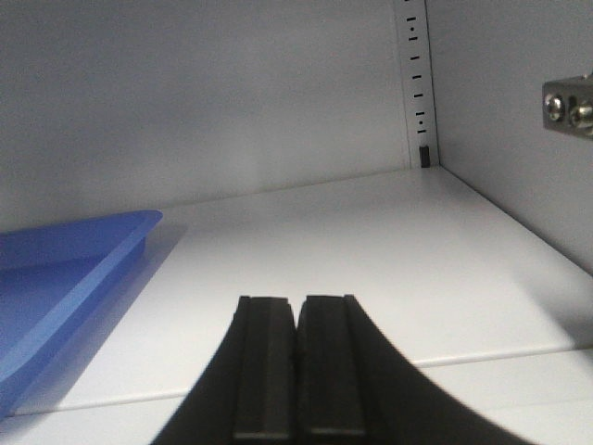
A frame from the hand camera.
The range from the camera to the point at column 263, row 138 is 53.7 centimetres.
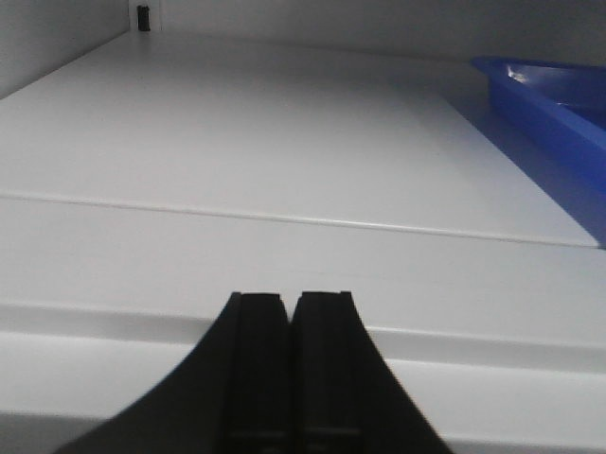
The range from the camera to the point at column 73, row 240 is 16.2 centimetres.
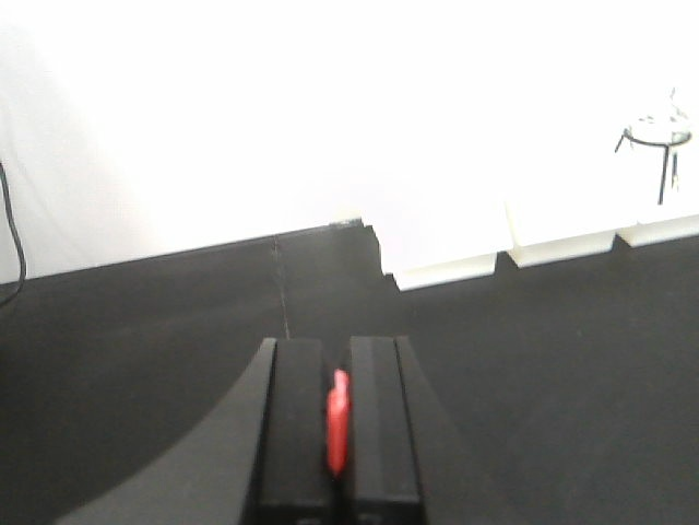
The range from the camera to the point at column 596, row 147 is 75.0 centimetres.
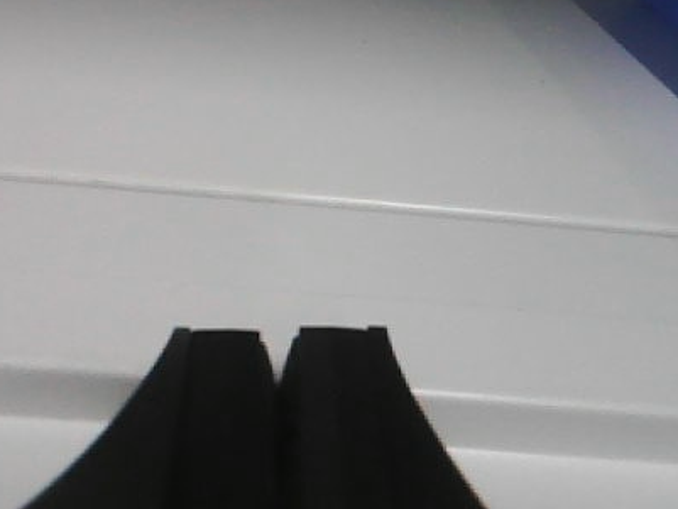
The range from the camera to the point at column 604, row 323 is 16.3 centimetres.
